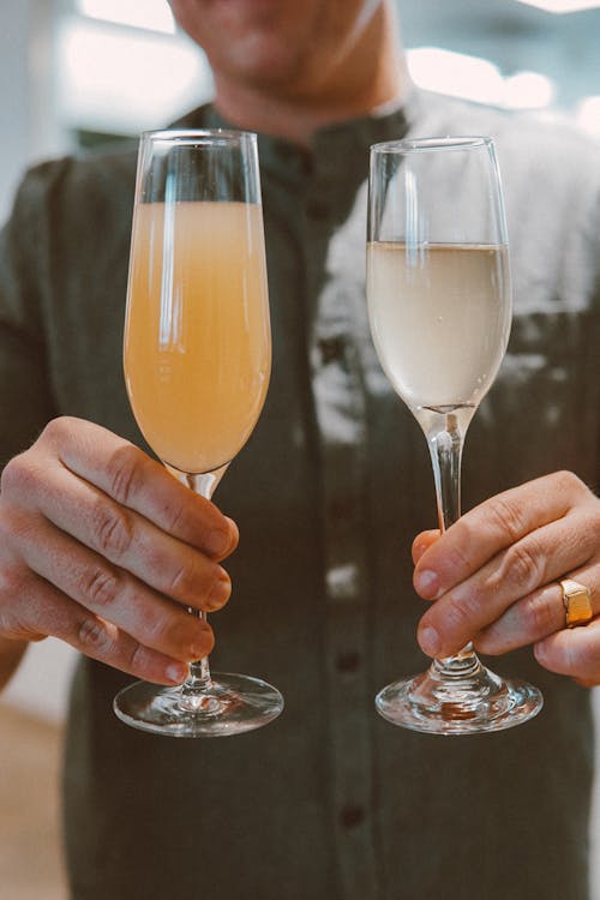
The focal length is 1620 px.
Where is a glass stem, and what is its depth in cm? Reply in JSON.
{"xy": [447, 516], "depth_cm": 60.2}
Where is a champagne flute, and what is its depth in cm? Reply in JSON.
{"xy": [196, 365], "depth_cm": 58.0}
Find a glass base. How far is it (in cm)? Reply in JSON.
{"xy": [459, 700], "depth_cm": 59.0}
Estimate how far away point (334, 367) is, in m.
0.754
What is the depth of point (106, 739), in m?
0.786
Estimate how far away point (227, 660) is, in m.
0.767
